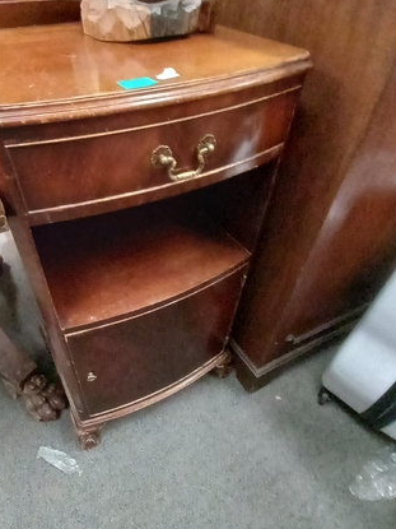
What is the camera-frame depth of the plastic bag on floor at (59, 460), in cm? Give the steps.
Edge pixels: (39, 448), (82, 472)
Physical size across the line of sight ≈ 12.3 cm
Apparent size = √((82 − 39)² + (472 − 448)²) = 49 px
Focal length ≈ 400 px
Depth = focal length × physical size ÷ apparent size = 400 × 12.3 ÷ 49 = 100.4 cm
